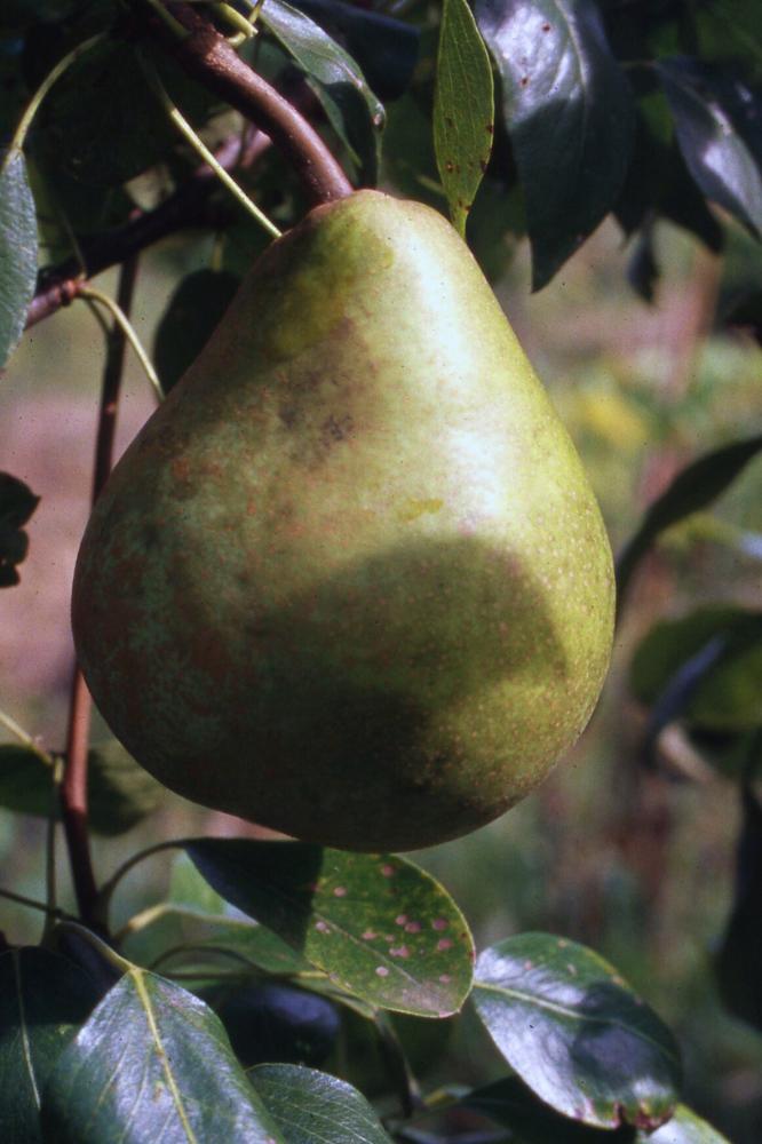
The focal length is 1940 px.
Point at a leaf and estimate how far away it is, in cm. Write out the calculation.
Location: (350, 919)
Endpoints: (192, 841), (469, 976)
Size in pixels = sqrt((469 - 192)**2 + (976 - 841)**2) = 308 px
Real size ~ 5.3 cm
Depth = focal length * real size / size in pixels = 1940 * 5.3 / 308 = 33.4 cm
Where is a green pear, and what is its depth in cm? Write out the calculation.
Location: (352, 553)
Endpoints: (325, 841), (380, 196)
Size in pixels = sqrt((380 - 325)**2 + (841 - 196)**2) = 647 px
Real size ~ 9.7 cm
Depth = focal length * real size / size in pixels = 1940 * 9.7 / 647 = 29.1 cm
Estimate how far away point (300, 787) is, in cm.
28.6
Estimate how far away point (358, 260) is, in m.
0.304
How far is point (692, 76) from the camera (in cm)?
38.4
